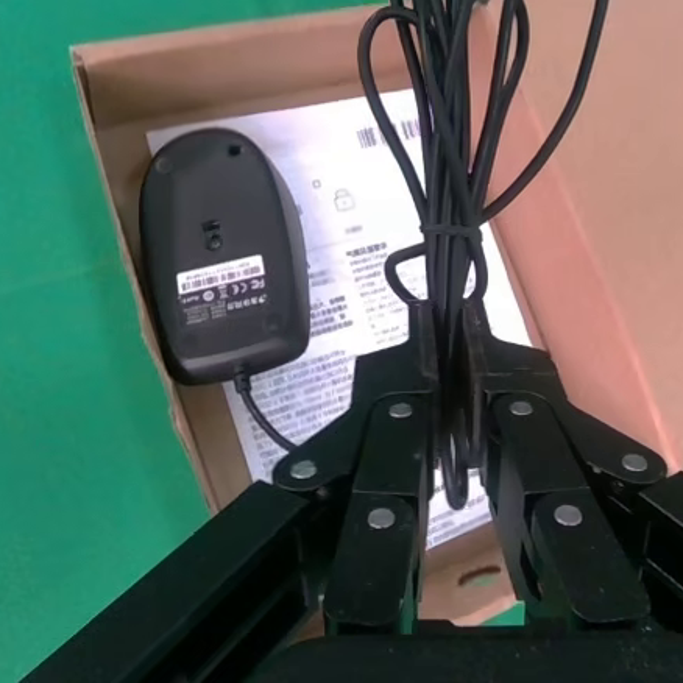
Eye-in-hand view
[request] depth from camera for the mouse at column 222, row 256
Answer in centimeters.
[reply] 26.2 cm.
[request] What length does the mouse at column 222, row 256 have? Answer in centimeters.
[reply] 10.2 cm.
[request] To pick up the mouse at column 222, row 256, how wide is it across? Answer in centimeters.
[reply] 6.3 cm.
